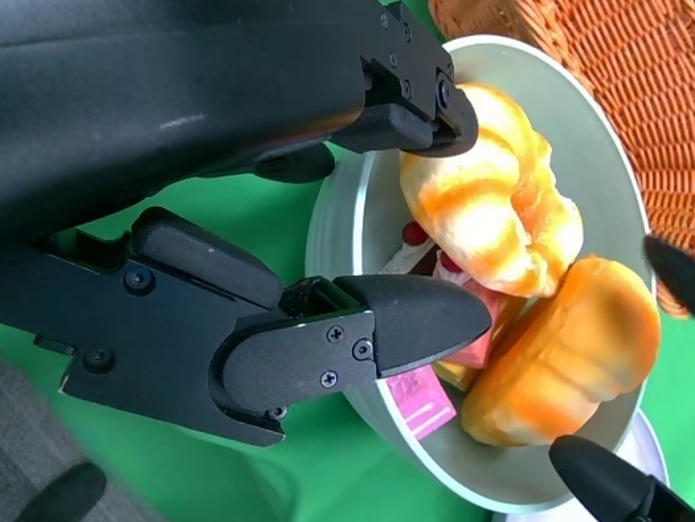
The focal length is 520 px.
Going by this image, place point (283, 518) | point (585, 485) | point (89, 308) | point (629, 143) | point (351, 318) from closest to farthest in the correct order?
point (89, 308), point (351, 318), point (585, 485), point (283, 518), point (629, 143)

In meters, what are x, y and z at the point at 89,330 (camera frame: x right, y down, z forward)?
(-0.043, 0.012, 0.089)

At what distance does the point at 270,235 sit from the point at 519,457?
16.9 centimetres

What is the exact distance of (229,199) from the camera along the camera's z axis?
253 millimetres

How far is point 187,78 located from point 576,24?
0.426 meters

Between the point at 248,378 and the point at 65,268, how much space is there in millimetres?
38

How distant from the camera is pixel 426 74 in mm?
145

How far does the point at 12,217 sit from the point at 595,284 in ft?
0.763

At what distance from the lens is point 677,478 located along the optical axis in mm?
442

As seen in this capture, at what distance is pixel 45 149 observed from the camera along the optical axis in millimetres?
63

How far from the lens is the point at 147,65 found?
0.228 ft

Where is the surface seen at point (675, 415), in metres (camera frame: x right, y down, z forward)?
(0.300, 0.141, 0.452)

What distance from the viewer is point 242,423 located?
0.347 ft

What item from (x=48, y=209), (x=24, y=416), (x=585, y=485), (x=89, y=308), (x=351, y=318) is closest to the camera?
(x=48, y=209)

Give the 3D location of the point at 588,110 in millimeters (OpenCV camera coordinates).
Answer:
(131, -82, 272)

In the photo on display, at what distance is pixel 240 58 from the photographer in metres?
0.079

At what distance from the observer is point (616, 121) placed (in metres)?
0.412

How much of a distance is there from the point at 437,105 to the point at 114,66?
0.103 metres

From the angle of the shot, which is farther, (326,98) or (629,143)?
(629,143)

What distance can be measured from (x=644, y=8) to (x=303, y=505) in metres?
0.415

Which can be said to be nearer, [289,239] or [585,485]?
[585,485]

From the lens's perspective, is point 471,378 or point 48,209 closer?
point 48,209

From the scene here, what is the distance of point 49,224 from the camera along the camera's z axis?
72 mm
